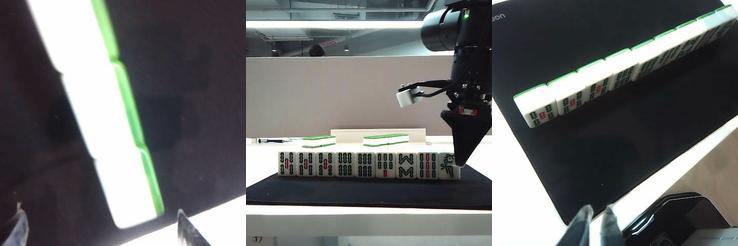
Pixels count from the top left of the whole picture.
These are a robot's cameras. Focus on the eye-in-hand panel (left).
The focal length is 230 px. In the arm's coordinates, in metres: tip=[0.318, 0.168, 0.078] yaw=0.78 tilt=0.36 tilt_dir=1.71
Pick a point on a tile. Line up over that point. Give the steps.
Tile: pixel (133, 205)
Where the gripper would land: (93, 169)
Gap right in the picture ≈ 0.012 m
Gap up in the picture ≈ 0.005 m, ignoring height (the point only appears below the landing spot because of the viewpoint)
Picture right, in the arm's axes = (cos(yaw), sin(yaw)) = (cos(0.78), sin(0.78)) = (0.711, 0.703)
Picture up, in the arm's axes = (-sin(yaw), cos(yaw)) = (-0.703, 0.711)
Move = gap right × picture right + gap up × picture up = 0.012 × (0.711, 0.703) + 0.005 × (-0.703, 0.711) = (0.005, 0.012) m
Target = tip + move = (0.318, 0.168) + (0.005, 0.012) = (0.323, 0.180) m
Distance to move = √(0.005² + 0.012²) = 0.013 m
Lined up to begin with (within 0.02 m)? 0.013 < 0.02, so yes
